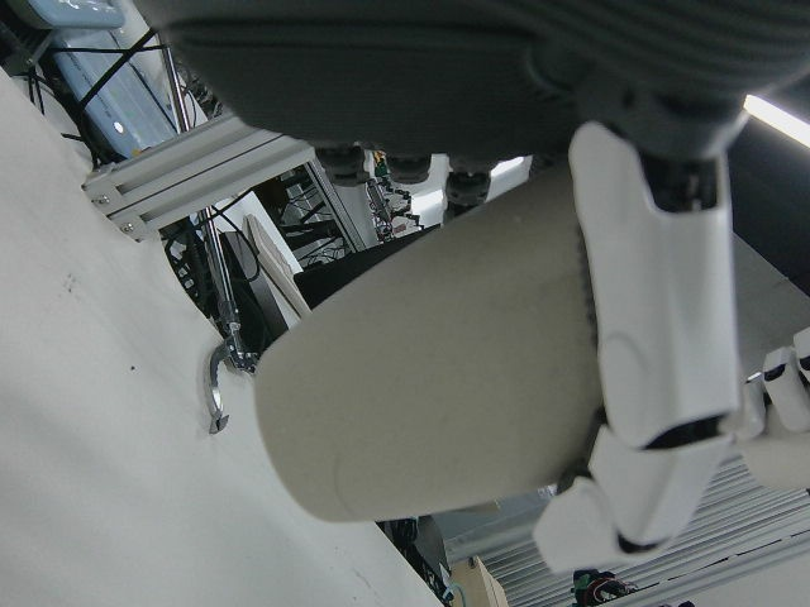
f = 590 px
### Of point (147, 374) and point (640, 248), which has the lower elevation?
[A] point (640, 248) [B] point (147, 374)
[B] point (147, 374)

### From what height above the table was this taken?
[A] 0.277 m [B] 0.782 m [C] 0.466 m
[A] 0.277 m

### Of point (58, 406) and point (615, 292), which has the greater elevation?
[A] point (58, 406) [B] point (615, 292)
[B] point (615, 292)

